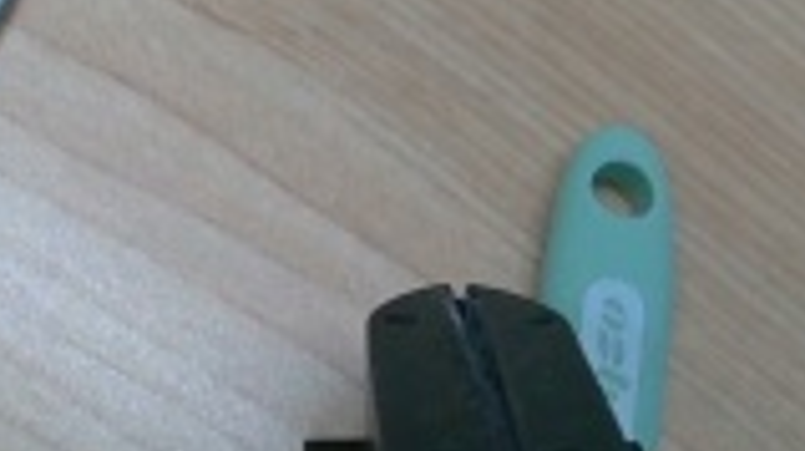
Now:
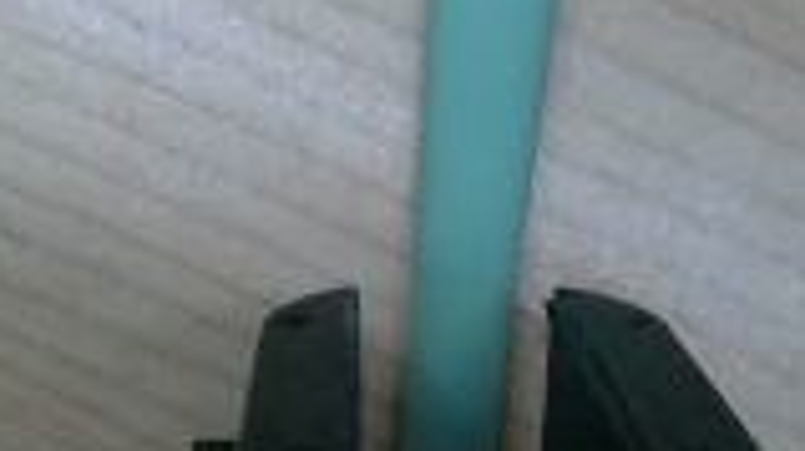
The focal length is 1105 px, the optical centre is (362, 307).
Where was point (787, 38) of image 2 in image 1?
out of view
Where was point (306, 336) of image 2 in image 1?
on the gripper
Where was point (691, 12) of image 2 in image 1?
out of view
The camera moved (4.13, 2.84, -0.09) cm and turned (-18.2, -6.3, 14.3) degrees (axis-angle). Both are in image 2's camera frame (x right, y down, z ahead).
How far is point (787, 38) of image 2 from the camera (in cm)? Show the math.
Match in image 1: out of view, so can't triangulate
Depth ≈ 11.9 cm
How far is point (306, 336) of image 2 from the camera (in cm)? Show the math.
Match in image 1: it moves with the camera, so can't triangulate
Depth ≈ 9.0 cm
